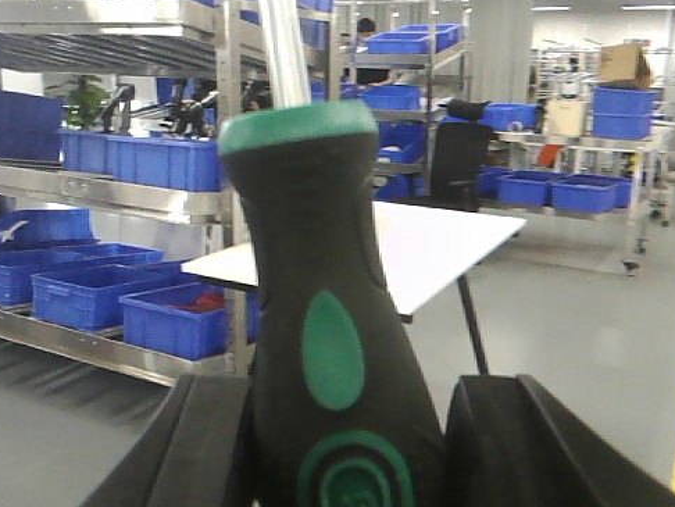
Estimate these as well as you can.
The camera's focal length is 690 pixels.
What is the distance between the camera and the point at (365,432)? Roughly 3.8 inches
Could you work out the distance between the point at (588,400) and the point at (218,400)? Roughly 108.2 inches
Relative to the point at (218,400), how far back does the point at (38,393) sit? Roughly 99.4 inches
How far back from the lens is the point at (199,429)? Roughly 3.7 inches
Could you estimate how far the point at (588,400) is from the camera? Roughly 102.9 inches
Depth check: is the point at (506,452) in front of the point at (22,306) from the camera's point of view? Yes
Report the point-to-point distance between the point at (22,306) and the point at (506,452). Roughly 108.5 inches
